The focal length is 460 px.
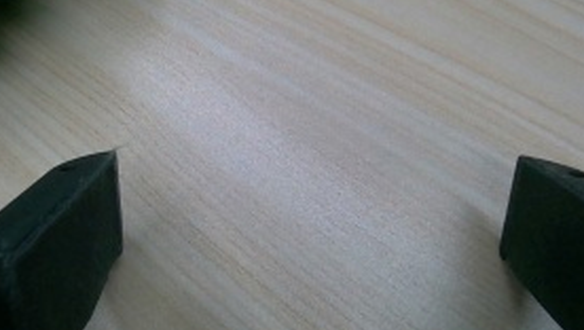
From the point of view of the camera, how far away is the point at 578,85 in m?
0.126

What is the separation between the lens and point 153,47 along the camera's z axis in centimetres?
12.6

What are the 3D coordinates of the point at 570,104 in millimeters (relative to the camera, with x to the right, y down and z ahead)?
(72, -16, 123)

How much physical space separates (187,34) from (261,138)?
0.132 ft

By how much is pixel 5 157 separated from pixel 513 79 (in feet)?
0.438

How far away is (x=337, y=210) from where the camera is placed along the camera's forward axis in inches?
4.26

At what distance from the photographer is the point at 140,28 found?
12.9cm

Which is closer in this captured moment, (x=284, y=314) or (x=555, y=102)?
(x=284, y=314)

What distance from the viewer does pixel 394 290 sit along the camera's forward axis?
0.101m

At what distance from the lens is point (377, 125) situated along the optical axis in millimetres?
118

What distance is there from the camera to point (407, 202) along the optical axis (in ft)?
0.360

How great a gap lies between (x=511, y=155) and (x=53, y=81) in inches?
4.74

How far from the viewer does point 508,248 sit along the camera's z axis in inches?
3.92

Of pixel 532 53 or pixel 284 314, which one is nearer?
pixel 284 314

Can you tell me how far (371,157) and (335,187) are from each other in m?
0.012

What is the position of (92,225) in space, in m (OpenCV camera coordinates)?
(-0.034, 0.010, 0.075)

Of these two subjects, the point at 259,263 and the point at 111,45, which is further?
the point at 111,45

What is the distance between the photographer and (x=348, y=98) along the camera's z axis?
121mm

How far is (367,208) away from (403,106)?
0.030 meters

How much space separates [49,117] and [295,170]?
0.065 meters

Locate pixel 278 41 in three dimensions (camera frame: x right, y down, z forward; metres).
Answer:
(-0.004, -0.035, 0.129)
